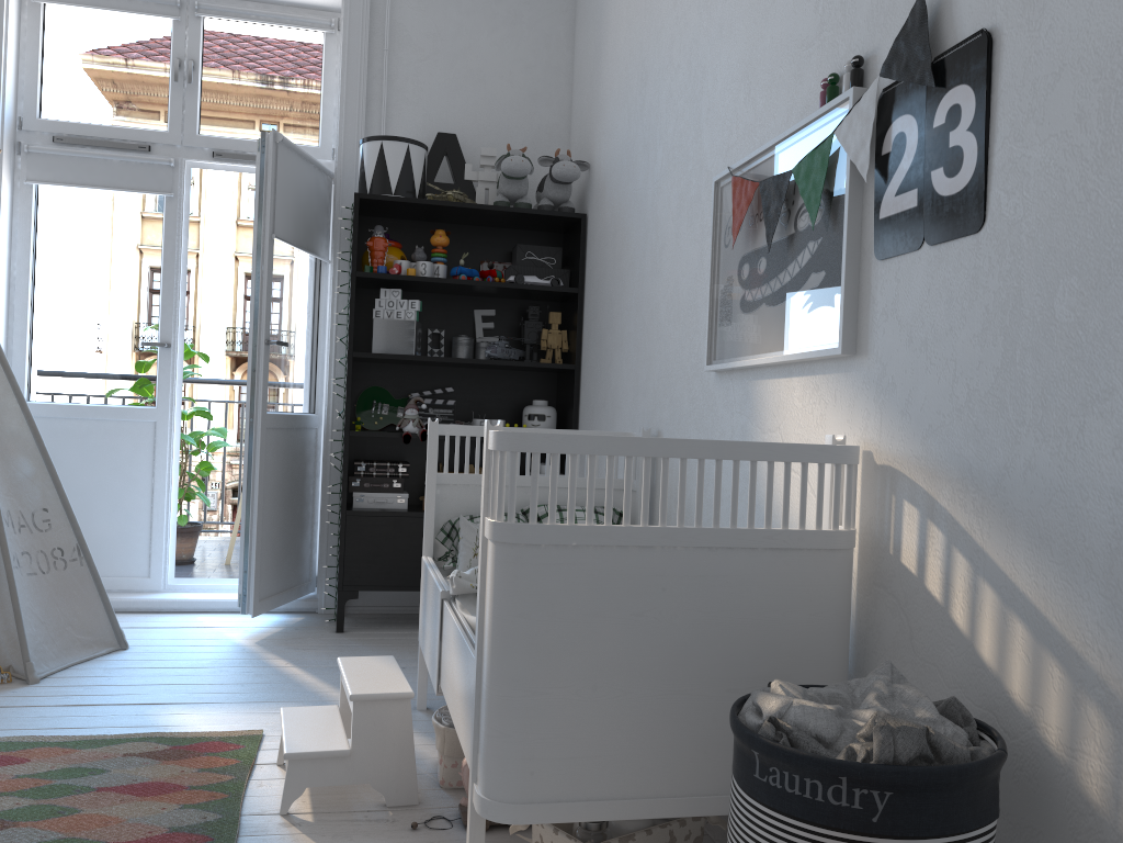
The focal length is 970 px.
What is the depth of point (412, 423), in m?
3.698
